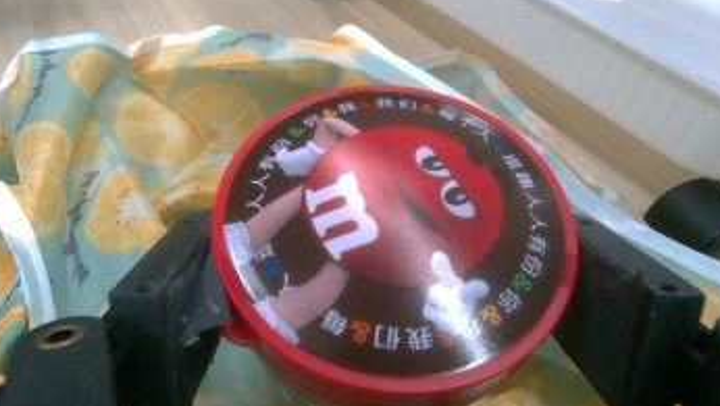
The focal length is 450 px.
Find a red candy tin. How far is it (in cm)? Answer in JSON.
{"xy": [394, 234], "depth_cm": 7.8}
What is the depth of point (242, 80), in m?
0.20
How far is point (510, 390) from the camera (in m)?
0.15
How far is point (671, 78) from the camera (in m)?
0.18
